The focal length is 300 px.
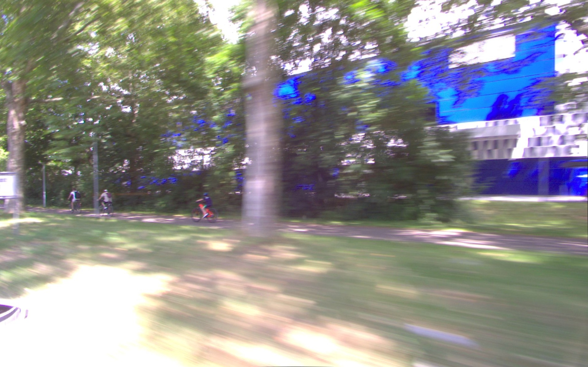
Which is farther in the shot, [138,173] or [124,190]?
[124,190]

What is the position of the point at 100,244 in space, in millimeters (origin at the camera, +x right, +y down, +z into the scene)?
(-4399, 1220, 6824)

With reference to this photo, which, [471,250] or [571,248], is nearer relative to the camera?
[471,250]

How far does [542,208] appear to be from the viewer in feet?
58.9

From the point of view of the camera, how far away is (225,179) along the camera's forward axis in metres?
20.7

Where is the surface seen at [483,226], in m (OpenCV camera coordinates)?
(8.87, 1.67, 14.13)

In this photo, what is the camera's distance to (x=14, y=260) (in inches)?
220

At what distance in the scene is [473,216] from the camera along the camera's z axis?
16.7 meters

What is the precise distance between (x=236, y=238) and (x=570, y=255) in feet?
23.6

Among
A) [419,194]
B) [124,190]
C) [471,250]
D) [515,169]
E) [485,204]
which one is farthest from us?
[124,190]

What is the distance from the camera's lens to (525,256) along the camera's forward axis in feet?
20.9

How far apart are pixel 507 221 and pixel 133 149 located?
85.1 ft

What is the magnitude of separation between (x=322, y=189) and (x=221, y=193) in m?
7.54

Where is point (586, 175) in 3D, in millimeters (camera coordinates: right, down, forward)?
(21817, -1002, 22502)

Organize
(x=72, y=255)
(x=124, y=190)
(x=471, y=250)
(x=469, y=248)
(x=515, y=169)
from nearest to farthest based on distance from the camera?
(x=72, y=255) → (x=471, y=250) → (x=469, y=248) → (x=515, y=169) → (x=124, y=190)

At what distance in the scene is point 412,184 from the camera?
15.5 meters

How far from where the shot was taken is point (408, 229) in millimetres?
12310

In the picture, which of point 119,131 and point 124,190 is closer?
point 119,131

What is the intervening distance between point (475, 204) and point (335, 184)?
10144 millimetres

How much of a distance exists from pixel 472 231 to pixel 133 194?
85.1 feet

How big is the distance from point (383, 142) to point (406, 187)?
331 cm

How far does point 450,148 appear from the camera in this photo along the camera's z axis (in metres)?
14.1

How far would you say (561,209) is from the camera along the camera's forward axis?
17.5 metres
